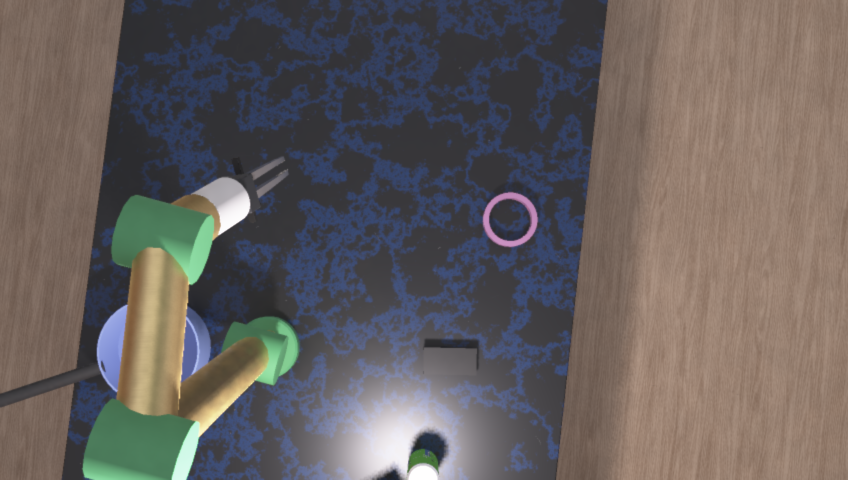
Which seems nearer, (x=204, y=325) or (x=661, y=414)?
(x=204, y=325)

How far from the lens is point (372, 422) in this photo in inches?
64.15

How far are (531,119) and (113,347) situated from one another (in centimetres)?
83.4

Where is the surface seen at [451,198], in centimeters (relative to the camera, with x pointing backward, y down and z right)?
(-164.7, -7.4, 4.9)

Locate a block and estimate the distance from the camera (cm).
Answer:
(450, 360), 160.7 cm

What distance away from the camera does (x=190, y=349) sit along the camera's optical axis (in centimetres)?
163.0

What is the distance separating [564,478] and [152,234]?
1509 millimetres

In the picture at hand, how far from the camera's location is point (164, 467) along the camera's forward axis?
0.897m

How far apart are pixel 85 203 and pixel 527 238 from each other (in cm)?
120.7

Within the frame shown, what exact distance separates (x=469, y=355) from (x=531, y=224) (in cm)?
25.3

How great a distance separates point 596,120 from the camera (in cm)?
228.8

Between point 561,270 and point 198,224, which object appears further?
point 561,270

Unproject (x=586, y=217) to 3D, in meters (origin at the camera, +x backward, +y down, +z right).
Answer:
(-2.277, -0.055, 0.399)

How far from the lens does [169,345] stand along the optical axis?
0.969 m

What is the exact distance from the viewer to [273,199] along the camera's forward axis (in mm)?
1646

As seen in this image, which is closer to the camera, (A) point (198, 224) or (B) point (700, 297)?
(A) point (198, 224)

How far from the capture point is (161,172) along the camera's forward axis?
5.404ft

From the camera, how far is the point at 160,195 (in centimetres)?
164.5
